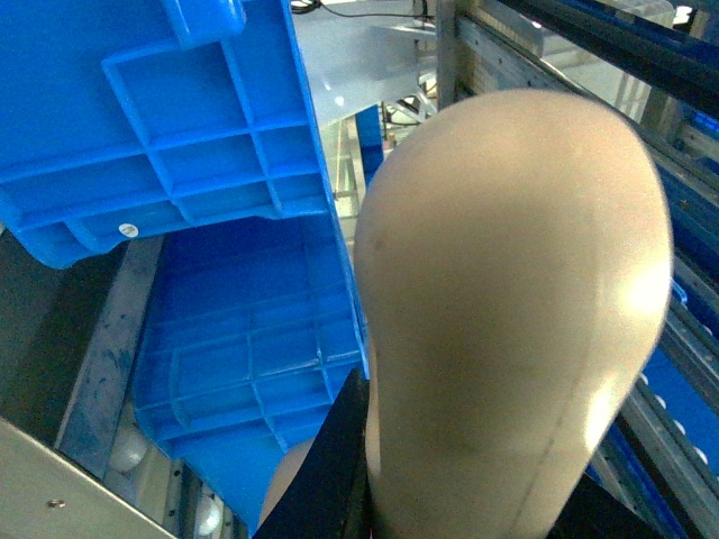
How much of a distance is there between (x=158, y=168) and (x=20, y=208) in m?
0.068

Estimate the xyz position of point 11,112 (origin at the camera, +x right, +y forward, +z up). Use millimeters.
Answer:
(-139, 173, 65)

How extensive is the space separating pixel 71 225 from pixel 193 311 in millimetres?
171

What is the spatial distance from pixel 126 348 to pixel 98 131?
17.6 cm

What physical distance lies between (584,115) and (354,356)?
28.8cm

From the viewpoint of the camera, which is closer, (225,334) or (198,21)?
(198,21)

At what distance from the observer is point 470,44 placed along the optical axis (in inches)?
32.94

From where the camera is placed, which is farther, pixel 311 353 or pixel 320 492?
pixel 311 353

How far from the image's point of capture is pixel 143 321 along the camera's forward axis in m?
0.350

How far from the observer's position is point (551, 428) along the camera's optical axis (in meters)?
0.058

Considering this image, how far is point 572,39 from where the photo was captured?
60.7cm

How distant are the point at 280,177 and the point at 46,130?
0.322 ft

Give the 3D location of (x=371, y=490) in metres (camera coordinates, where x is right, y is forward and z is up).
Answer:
(0.000, 0.070, -0.033)

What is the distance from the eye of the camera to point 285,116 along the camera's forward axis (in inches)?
8.28

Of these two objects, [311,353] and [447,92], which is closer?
[311,353]

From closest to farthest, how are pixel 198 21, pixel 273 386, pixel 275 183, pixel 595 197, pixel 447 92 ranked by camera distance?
pixel 595 197 → pixel 198 21 → pixel 275 183 → pixel 273 386 → pixel 447 92

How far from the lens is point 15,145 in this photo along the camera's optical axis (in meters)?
0.182

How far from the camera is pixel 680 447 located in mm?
469

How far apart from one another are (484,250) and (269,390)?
11.72 inches

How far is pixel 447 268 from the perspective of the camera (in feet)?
0.177

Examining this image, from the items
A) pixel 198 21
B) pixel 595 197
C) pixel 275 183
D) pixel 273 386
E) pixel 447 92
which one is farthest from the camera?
pixel 447 92

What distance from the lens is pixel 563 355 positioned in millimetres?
54

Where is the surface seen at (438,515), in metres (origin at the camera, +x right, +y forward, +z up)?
(0.010, 0.065, -0.034)
